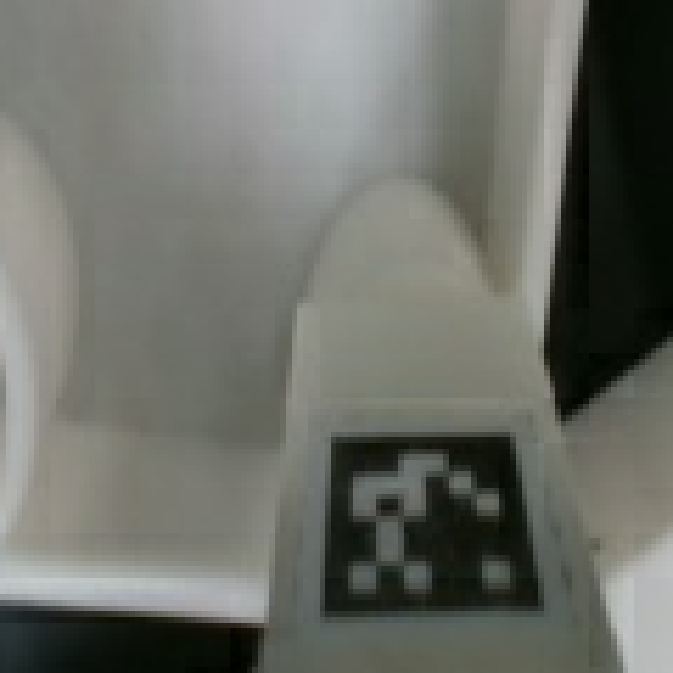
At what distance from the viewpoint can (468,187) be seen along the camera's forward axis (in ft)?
0.479

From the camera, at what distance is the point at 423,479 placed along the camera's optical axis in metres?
0.085

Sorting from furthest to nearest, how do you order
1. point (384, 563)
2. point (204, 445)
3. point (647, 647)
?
point (204, 445) → point (647, 647) → point (384, 563)

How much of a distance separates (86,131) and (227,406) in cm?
3.4

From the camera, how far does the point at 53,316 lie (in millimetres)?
130

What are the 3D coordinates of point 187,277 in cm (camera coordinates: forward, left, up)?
(14.7, 2.5, 0.5)

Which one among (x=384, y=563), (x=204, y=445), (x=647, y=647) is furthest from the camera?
(x=204, y=445)

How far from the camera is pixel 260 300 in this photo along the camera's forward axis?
14.9cm

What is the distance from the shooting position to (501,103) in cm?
14.2

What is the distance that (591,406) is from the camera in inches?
6.06

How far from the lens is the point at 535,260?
125mm

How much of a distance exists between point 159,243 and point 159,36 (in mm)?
19

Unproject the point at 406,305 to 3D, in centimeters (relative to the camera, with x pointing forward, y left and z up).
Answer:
(10.2, -0.8, 0.2)

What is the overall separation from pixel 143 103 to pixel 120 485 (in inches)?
1.35

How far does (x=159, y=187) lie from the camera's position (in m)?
0.144

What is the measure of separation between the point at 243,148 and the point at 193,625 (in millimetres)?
52

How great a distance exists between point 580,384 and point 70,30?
9.1 cm

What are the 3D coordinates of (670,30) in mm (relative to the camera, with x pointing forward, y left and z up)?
(142, -54, 28)

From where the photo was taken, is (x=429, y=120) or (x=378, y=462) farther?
(x=429, y=120)

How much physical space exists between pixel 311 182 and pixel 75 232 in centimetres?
3.8

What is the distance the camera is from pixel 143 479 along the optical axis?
14.4 centimetres

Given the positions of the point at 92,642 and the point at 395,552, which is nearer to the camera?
the point at 395,552

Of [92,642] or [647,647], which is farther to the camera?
[92,642]
